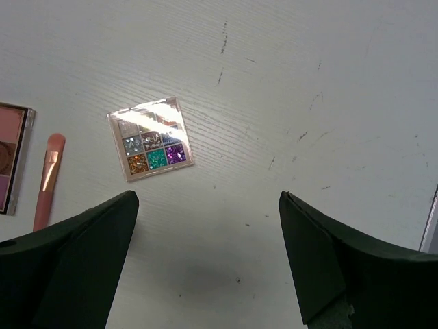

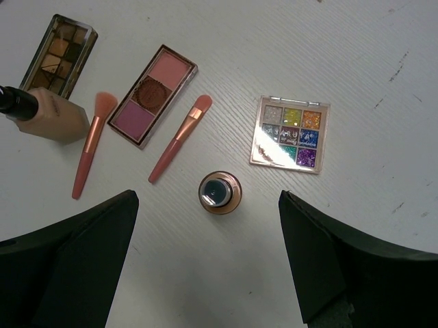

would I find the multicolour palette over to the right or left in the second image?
Right

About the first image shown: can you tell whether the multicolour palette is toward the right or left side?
Left

